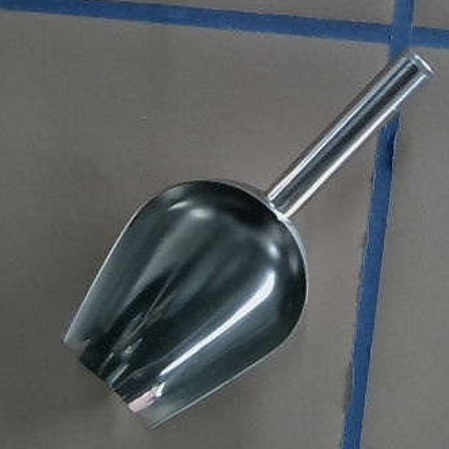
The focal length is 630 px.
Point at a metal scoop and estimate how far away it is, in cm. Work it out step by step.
Position in the image: (194, 297)
Edge pixels: (105, 381), (425, 61)
Size in pixels = √((425 - 105)² + (381 - 61)²) = 453 px
True size ≈ 23.6 cm
Distance = focal length · true size / size in pixels = 630 · 23.6 / 453 = 32.8 cm
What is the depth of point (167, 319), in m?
0.324
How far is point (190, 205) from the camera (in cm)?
30.8
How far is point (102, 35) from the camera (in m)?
0.345
